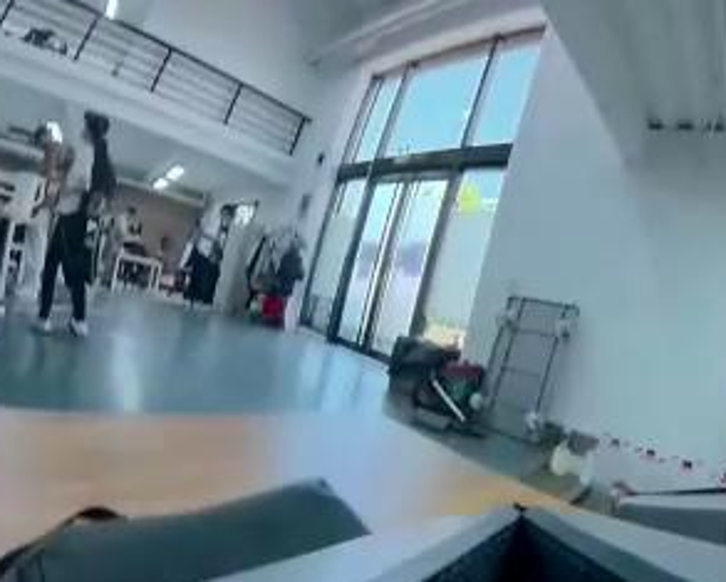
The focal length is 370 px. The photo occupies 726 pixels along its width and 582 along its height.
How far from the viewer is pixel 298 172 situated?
648.4 cm

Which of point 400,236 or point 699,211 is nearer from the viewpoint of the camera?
point 699,211

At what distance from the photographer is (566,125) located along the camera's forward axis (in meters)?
2.836

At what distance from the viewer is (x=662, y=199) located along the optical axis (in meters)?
2.071

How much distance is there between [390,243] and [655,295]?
327.5 centimetres

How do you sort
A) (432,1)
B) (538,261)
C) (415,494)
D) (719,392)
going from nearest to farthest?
(415,494), (719,392), (538,261), (432,1)

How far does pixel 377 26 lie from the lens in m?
5.039

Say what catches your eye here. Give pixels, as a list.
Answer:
- bag (125, 563)

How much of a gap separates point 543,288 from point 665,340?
3.416 ft

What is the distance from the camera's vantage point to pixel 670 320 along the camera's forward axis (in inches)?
74.22

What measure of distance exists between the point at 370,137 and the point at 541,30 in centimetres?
285.9

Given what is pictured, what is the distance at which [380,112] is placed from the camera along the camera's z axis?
18.573 ft

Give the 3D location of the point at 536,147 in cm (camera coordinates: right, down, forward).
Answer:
(147.1, -135.1, 302.8)

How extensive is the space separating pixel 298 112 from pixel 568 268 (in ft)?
17.981

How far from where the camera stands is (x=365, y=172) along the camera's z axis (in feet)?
18.003

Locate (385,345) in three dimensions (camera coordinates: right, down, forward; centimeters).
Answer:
(25.0, 65.1, 454.8)

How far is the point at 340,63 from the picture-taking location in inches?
246.21

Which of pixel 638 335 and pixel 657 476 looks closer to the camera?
pixel 657 476
